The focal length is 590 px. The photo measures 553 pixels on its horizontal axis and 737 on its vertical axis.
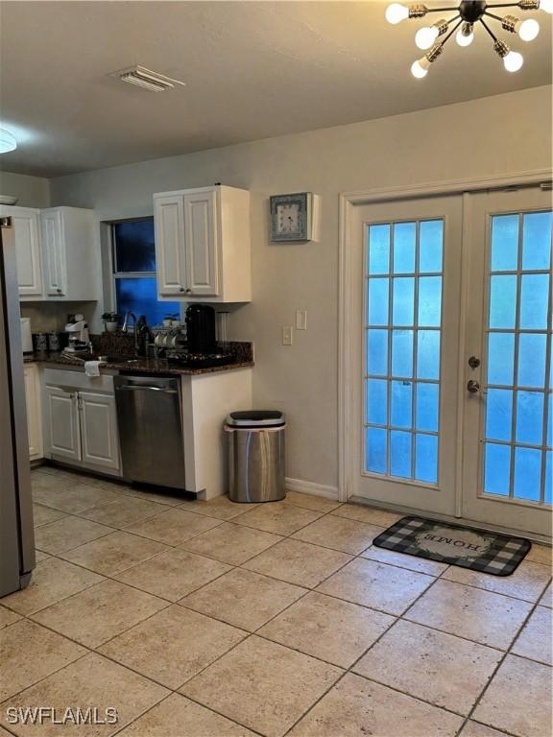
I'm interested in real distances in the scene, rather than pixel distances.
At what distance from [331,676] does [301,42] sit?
2.52 metres

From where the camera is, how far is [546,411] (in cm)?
325

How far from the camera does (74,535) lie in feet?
11.6

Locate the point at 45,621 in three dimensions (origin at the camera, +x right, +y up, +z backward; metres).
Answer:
(-1.01, -1.11, -2.60)

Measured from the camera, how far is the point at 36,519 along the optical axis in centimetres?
381

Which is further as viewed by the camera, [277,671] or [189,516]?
[189,516]

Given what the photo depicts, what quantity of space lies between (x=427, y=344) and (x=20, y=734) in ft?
9.15

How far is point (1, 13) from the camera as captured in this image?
2.22 meters

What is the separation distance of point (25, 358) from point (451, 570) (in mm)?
3610

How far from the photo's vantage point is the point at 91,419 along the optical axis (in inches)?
178

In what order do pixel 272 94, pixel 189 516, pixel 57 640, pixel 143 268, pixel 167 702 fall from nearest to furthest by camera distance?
pixel 167 702 < pixel 57 640 < pixel 272 94 < pixel 189 516 < pixel 143 268

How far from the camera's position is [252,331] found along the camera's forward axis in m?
4.33

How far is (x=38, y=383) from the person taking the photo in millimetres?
4926

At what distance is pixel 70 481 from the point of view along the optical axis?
15.1 feet

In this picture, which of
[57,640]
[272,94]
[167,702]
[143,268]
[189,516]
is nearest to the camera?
[167,702]

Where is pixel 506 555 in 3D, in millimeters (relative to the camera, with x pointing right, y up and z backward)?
(1215, -987, -3143)

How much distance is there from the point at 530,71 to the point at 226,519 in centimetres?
296

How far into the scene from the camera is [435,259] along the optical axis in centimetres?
355

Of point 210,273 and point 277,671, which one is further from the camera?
point 210,273

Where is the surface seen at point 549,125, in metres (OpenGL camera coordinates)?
(1.40, 1.25, -3.05)

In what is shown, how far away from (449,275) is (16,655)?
2.88 meters

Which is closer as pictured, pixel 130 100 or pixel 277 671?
pixel 277 671

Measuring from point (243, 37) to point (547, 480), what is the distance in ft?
8.85
